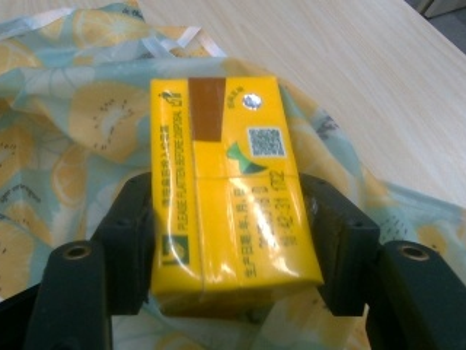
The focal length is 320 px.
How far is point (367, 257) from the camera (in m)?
0.071
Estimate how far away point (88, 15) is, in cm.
17.6
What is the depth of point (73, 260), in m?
0.063
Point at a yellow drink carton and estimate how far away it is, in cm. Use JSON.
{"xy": [235, 254], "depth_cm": 7.8}
